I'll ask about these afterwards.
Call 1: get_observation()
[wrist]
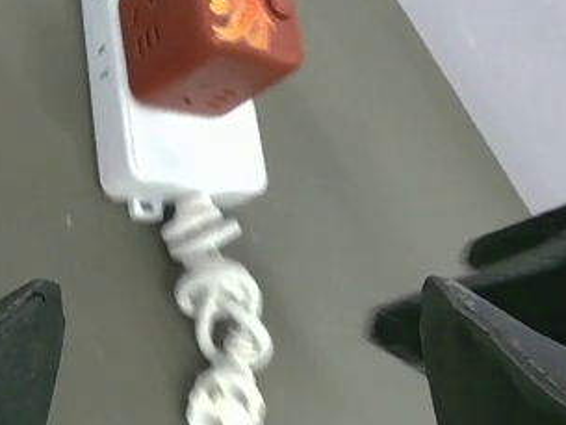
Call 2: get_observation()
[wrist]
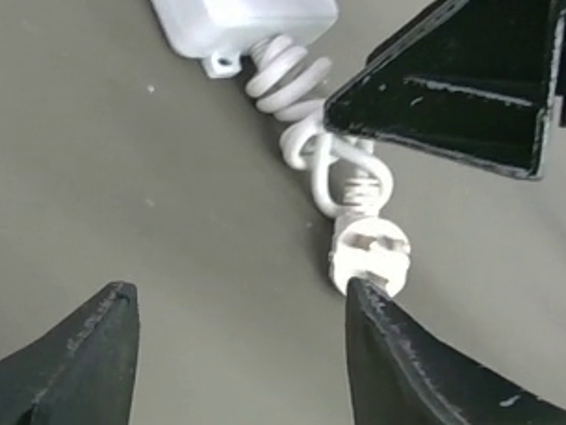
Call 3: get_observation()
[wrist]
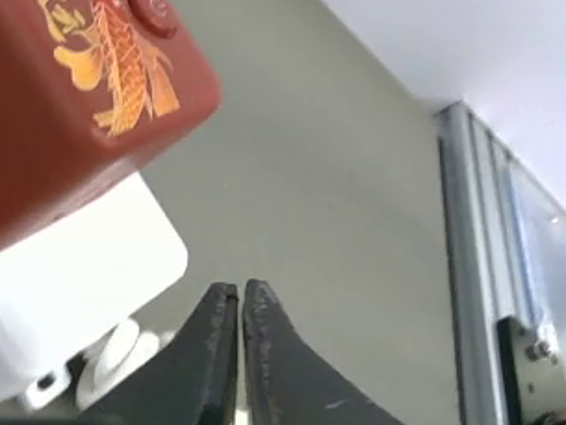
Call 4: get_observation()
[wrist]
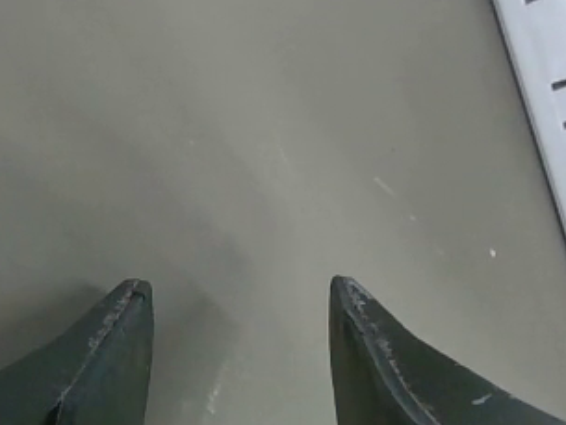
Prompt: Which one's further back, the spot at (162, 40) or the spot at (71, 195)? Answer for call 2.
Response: spot at (162, 40)

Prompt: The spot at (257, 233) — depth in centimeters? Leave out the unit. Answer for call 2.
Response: 27.5

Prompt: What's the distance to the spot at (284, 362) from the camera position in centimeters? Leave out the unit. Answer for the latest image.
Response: 17.6

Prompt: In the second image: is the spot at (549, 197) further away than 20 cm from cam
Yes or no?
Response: Yes

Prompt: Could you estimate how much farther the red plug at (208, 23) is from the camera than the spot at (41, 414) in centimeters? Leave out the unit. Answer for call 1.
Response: 14.3

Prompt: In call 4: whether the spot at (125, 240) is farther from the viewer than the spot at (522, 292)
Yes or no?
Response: No

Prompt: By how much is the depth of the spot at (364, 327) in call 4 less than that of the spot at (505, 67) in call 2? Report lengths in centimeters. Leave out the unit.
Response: 11.9

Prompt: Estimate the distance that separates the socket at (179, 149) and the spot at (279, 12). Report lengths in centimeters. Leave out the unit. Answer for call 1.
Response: 7.4

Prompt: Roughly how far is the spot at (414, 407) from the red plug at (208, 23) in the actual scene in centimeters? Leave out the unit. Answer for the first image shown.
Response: 26.0

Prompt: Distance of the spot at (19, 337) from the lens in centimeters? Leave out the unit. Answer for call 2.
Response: 19.5

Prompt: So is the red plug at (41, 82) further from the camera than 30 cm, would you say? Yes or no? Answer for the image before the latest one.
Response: No

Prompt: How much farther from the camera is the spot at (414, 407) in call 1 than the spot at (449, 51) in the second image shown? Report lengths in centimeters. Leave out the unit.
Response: 18.6

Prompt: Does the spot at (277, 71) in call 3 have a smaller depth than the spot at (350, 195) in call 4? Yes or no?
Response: No

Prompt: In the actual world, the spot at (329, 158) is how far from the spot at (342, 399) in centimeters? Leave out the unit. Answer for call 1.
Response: 14.2

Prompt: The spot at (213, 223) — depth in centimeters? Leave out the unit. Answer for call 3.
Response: 30.3

